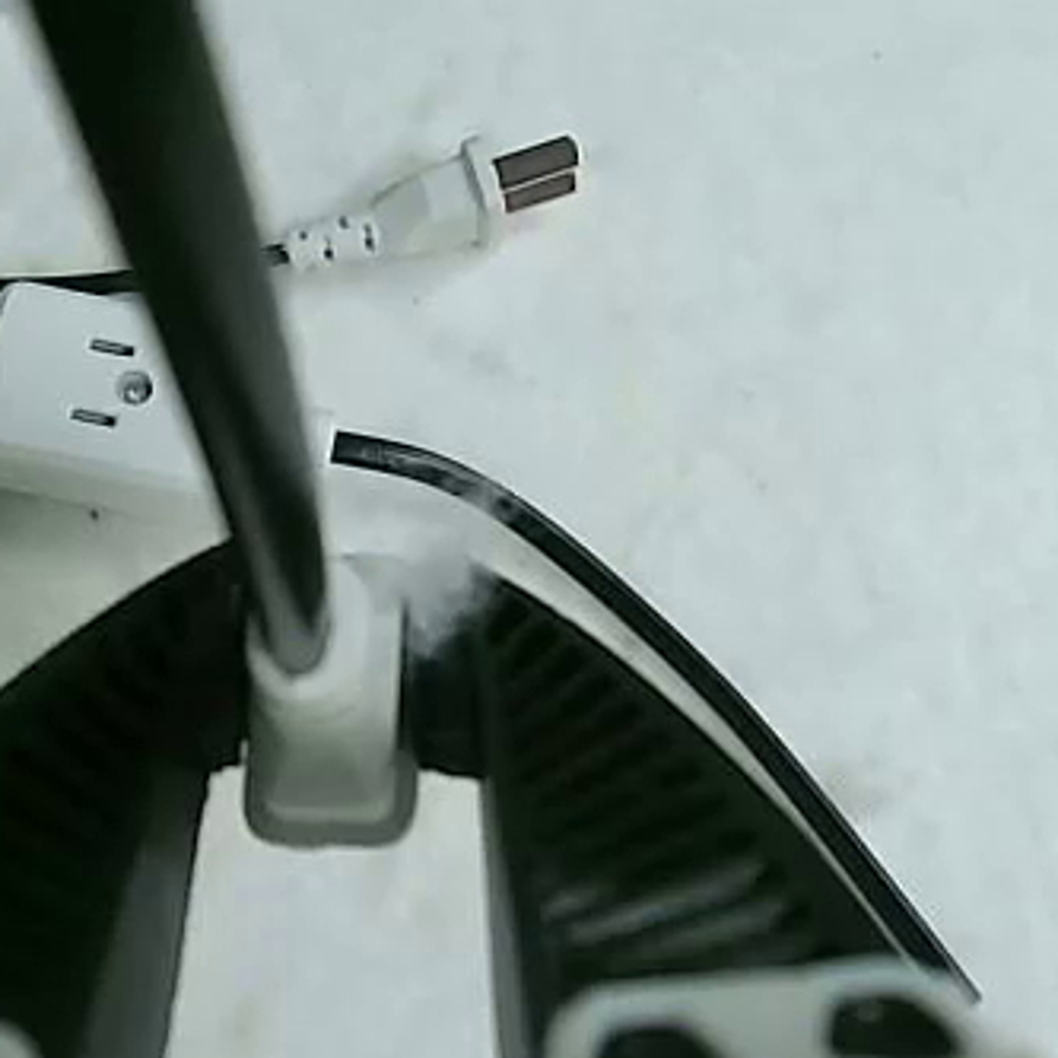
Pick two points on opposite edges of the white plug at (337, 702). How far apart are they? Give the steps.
Physical span ~ 1.2 cm
Edge pixels: (249, 702), (401, 702)
Apparent span = 401 - 249 = 152 px
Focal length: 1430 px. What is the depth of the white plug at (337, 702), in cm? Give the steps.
Distance = focal length * physical span / apparent span = 1430 * 1.2 / 152 = 11.3 cm
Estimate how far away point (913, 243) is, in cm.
26.2
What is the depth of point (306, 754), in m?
0.117
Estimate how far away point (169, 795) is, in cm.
10.4
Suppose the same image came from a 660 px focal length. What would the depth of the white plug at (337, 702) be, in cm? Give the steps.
Distance = focal length * physical span / apparent span = 660 * 1.2 / 152 = 5.2 cm
